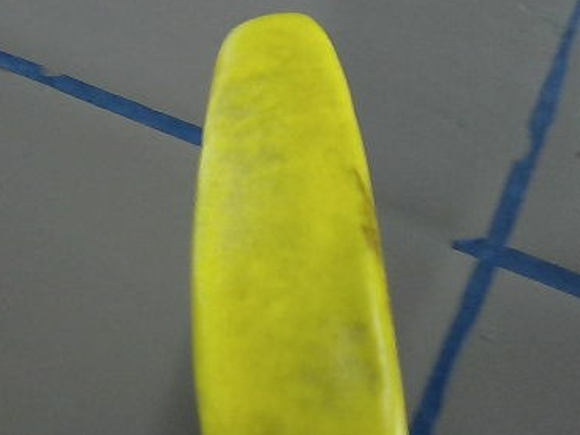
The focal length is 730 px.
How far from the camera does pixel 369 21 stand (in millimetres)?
377

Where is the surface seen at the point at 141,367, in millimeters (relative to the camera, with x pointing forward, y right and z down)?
(383, -77, 78)

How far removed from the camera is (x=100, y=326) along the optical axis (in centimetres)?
39.2

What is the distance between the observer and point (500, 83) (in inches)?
14.02

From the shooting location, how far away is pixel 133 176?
39.8 centimetres

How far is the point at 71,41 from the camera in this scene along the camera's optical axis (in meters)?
0.42

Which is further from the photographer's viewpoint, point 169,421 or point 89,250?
point 89,250

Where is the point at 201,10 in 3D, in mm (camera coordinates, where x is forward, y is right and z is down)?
(402, -50, -116)

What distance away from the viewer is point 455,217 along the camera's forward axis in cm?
35.3

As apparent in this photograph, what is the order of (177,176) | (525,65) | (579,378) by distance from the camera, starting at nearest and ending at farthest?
(579,378), (525,65), (177,176)

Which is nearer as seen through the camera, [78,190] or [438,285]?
[438,285]

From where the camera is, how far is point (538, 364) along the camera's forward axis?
0.34 m

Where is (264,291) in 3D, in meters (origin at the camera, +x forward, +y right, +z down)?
(0.163, -0.006, 0.016)

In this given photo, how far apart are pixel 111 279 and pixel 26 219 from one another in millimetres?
66

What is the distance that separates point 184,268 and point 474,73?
0.18m

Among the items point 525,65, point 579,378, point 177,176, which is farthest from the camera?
point 177,176

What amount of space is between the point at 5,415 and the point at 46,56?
205mm

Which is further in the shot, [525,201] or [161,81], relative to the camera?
[161,81]

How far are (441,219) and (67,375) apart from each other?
21.3 cm

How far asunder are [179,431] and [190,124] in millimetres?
159

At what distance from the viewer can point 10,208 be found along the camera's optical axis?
41.5 cm

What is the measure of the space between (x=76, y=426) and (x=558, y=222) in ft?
0.86

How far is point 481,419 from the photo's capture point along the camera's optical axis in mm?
339
